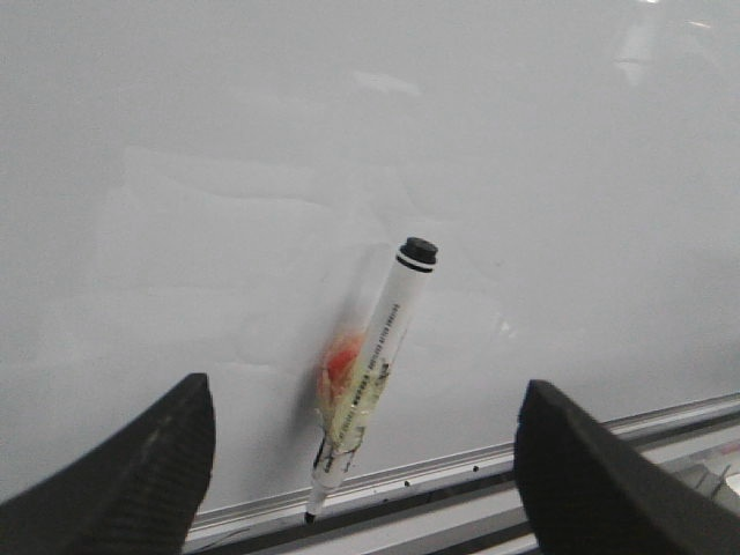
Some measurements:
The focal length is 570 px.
the marker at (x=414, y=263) fingertip range (m): 0.096
